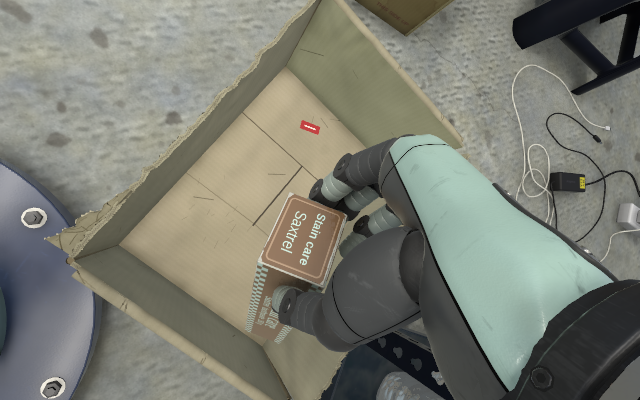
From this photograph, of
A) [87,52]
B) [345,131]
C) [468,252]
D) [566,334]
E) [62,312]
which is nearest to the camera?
[566,334]

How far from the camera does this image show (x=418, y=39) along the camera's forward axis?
2.411 ft

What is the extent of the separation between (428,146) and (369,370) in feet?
1.858

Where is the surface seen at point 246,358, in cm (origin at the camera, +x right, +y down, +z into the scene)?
(-9.9, 21.3, 44.7)

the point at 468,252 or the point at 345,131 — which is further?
the point at 345,131

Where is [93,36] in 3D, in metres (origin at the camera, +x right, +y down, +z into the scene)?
(-0.334, -0.241, 0.490)

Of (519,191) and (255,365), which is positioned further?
(519,191)

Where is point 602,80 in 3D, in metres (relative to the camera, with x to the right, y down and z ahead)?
(0.754, -0.319, 0.888)

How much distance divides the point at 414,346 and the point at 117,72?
582 mm

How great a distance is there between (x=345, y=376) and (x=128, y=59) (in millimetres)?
618

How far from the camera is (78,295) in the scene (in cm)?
43.4

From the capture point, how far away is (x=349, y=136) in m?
0.648

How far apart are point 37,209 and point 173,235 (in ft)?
0.547

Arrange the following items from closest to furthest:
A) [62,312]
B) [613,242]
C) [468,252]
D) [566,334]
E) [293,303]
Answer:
1. [566,334]
2. [468,252]
3. [293,303]
4. [62,312]
5. [613,242]

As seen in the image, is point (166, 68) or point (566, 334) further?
point (166, 68)

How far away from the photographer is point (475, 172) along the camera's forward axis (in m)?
0.109

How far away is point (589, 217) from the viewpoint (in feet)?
3.167

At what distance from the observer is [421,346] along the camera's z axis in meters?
0.445

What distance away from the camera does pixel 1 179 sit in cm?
40.7

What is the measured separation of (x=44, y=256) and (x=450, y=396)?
518 millimetres

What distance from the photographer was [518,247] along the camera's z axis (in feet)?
0.244

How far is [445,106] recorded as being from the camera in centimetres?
76.0

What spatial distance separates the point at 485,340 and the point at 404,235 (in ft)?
0.125
